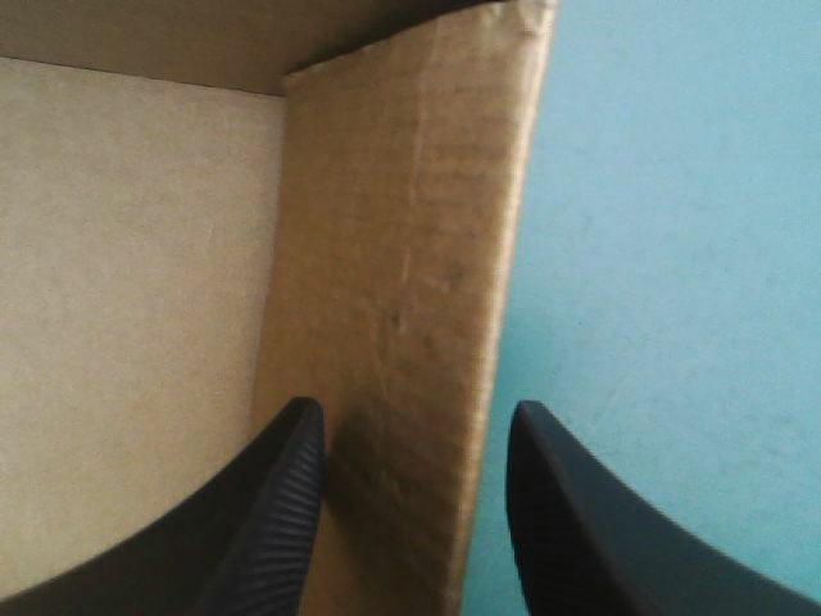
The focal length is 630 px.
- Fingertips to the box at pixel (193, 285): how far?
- Looks like 10.2 cm.
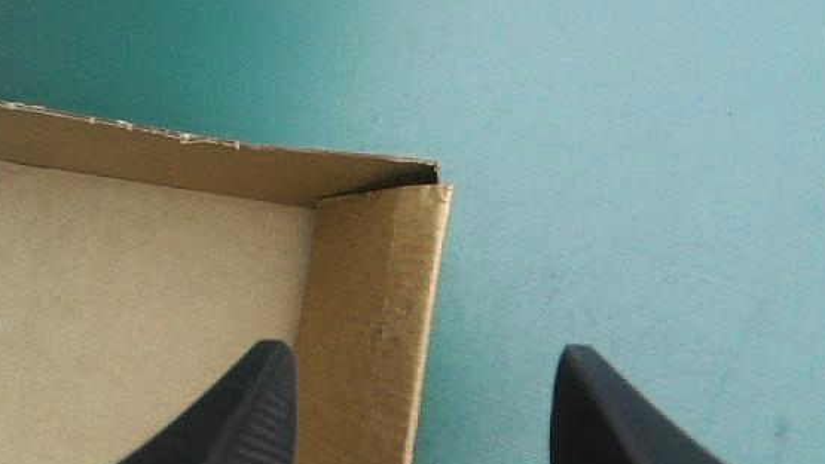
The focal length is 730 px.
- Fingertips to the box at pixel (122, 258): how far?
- Looks like 24.4 cm.
